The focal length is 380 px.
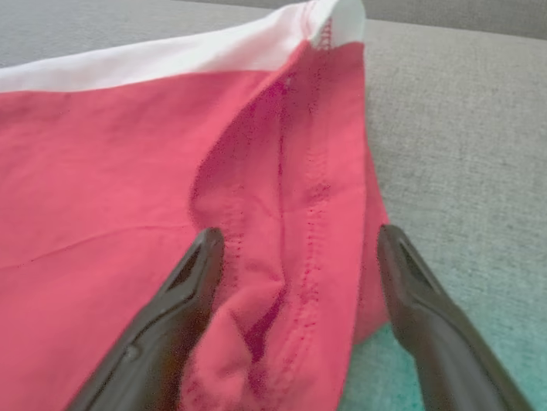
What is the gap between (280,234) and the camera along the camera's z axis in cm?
10.8

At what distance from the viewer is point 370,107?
162 millimetres

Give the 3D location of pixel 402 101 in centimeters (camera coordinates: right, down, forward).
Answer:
(5.6, -4.5, 16.3)

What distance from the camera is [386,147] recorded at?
0.471ft

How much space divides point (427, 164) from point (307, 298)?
2.83 inches

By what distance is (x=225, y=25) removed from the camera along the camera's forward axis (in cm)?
23.7

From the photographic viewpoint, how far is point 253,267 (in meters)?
0.10

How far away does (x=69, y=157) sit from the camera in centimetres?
13.8

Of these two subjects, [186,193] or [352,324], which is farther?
[186,193]

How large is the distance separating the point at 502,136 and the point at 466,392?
11.4 cm

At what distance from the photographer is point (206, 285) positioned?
91 millimetres

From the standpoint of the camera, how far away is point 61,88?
14.9cm

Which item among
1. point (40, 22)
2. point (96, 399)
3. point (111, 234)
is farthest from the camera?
point (40, 22)

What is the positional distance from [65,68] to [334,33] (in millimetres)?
103

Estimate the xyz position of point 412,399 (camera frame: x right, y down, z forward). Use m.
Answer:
(0.033, 0.047, 0.089)

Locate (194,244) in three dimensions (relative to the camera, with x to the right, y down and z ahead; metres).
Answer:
(-0.020, 0.010, 0.100)

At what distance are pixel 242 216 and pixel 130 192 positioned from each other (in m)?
0.04

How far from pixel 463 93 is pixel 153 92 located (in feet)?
0.43

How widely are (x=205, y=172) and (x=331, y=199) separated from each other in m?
0.04

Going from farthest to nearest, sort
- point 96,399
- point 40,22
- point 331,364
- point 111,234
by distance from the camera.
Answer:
point 40,22
point 111,234
point 331,364
point 96,399

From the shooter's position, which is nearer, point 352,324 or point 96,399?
point 96,399

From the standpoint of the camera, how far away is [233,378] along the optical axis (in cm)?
7.7
